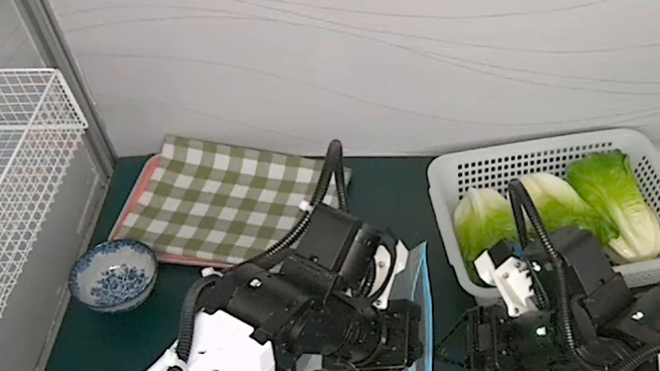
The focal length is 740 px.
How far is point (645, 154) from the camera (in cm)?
111.8
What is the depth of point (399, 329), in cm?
70.1
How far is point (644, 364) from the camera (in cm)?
60.3
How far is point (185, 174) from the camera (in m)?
1.211
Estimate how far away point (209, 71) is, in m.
1.128
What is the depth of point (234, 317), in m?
0.546
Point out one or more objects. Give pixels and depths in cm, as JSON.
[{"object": "blue white porcelain bowl", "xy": [115, 275], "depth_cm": 107.1}, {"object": "green checkered cloth", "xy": [207, 202], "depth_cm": 117.6}]
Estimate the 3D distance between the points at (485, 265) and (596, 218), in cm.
30.0
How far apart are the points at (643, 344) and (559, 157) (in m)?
0.576
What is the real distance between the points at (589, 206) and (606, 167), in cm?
6.4
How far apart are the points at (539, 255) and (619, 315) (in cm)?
8.7
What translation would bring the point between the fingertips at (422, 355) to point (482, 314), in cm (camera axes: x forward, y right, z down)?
-5.9, 6.1, -5.1
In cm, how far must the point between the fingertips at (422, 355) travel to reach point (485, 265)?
11.9
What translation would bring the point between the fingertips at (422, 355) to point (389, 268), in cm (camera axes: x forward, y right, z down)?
-13.4, -2.8, -10.0
